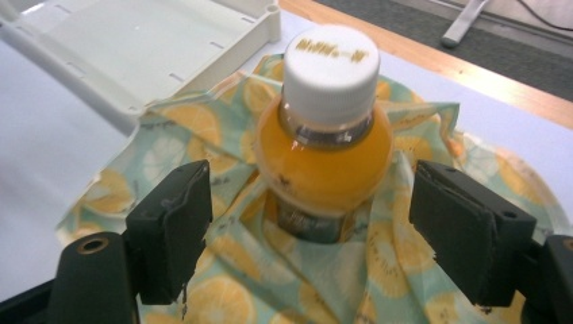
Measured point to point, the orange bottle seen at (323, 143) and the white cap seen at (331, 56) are 31 millimetres apart.
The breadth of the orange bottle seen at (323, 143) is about 55 millimetres.
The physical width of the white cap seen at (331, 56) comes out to 28 millimetres.
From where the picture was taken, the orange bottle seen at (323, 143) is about 107 millimetres away.
